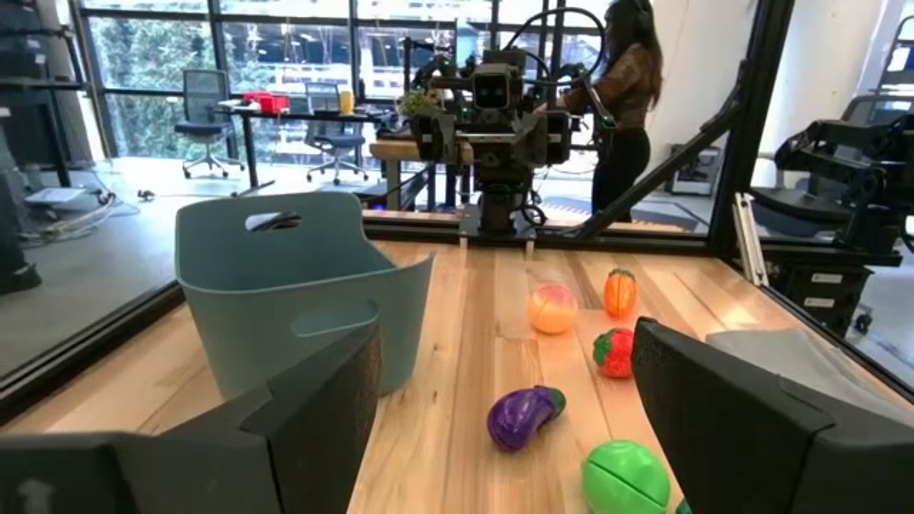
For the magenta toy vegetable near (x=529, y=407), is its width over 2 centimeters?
Yes.
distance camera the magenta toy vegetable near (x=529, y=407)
13.2 inches.
